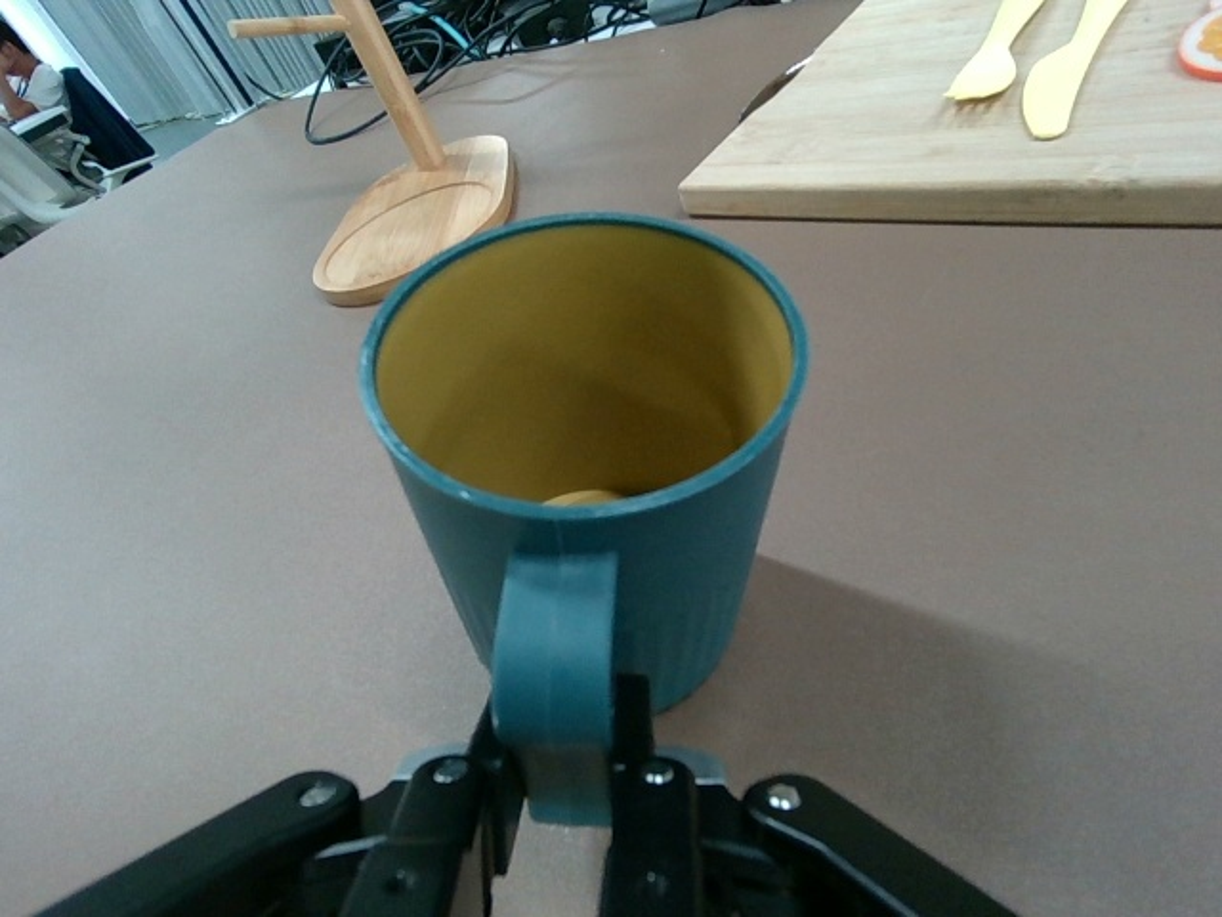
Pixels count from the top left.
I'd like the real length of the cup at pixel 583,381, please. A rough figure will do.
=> 11 centimetres
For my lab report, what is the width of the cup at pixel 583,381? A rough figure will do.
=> 7 centimetres
